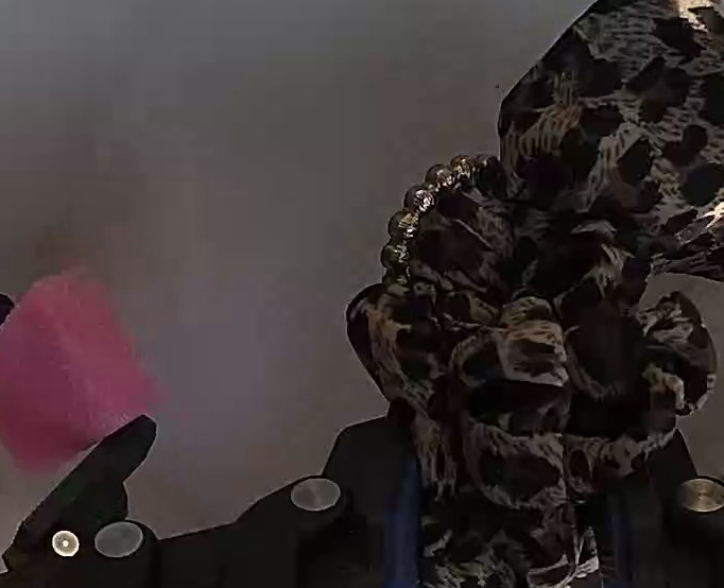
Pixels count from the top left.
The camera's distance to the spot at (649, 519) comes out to 7.6 centimeters.
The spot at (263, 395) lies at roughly 22.6 centimeters from the camera.
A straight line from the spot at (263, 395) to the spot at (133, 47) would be 12.6 centimeters long.
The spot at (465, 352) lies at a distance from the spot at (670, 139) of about 4.3 centimeters.
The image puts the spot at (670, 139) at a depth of 8.6 centimeters.
